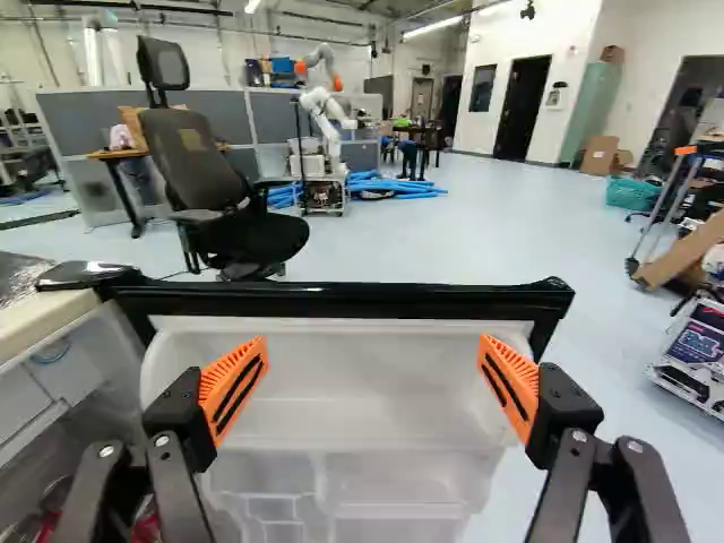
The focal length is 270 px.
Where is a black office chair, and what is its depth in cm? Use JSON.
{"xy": [201, 157], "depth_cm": 125.4}
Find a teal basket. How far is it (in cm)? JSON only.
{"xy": [632, 192], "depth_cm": 313.5}
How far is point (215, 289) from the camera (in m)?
0.270
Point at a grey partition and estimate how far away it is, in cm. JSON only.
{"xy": [70, 119], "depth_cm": 217.2}
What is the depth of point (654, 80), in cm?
479.5
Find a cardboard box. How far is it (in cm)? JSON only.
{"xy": [597, 155], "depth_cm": 504.7}
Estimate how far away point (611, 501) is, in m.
0.102
